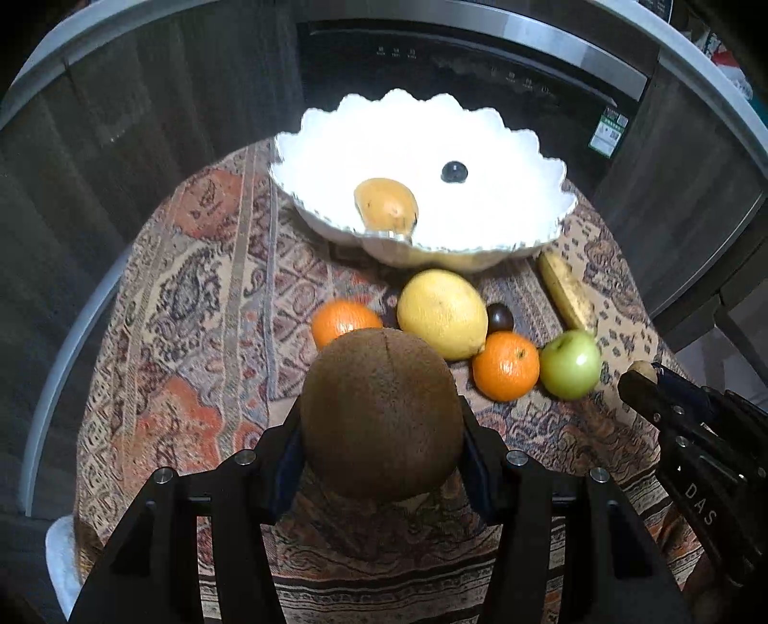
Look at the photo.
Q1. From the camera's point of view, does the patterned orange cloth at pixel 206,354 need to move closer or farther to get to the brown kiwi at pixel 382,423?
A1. closer

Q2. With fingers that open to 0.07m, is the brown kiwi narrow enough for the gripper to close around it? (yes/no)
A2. yes

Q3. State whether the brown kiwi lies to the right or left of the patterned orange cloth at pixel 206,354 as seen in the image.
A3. right

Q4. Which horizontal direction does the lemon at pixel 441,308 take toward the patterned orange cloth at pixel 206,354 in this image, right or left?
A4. left

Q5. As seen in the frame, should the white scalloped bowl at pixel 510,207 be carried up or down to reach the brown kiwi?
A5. down

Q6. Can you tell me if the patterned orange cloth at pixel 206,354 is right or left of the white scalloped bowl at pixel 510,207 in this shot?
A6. left

